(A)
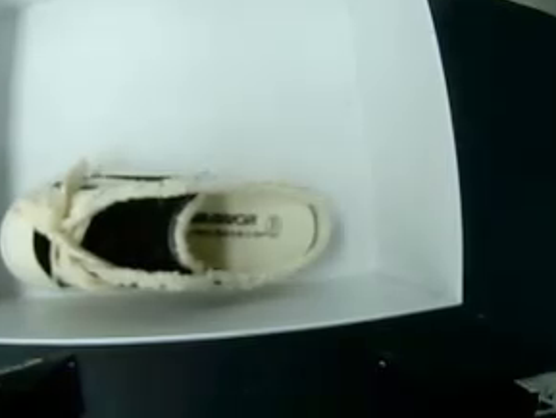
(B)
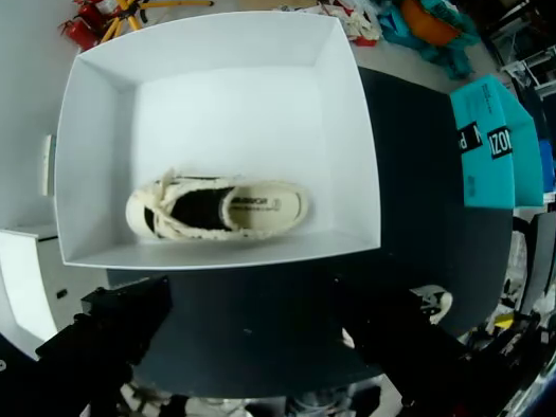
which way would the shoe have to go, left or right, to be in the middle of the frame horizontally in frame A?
right
